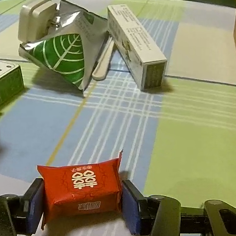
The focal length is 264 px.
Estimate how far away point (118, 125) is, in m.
0.229
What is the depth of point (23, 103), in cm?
26.7
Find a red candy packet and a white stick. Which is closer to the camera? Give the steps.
Red candy packet: pixel (81, 189), depth ~ 13.1 cm
White stick: pixel (104, 62), depth ~ 30.6 cm
Depths: 13.1 < 30.6
Answer: red candy packet
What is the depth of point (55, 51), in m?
0.273
